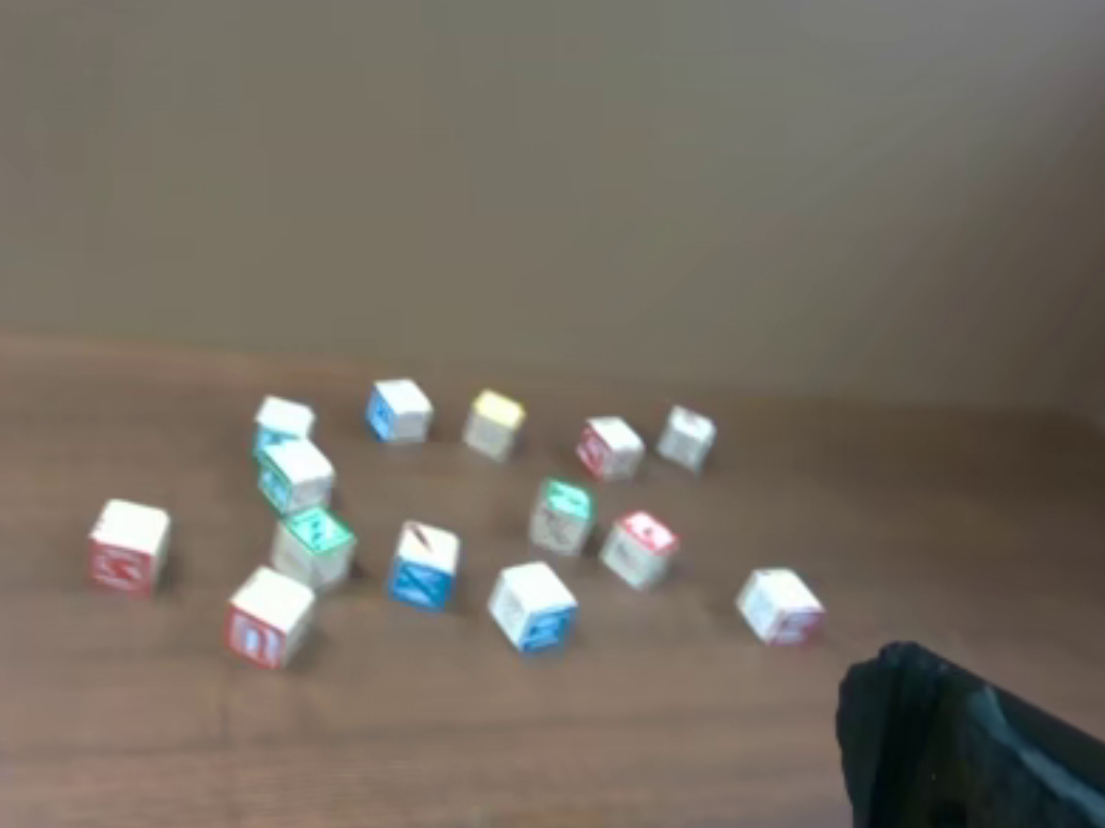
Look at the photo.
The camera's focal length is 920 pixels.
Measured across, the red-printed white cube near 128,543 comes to 1.4 in.
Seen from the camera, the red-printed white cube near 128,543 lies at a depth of 17.5 in.
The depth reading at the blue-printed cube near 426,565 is 19.1 in.
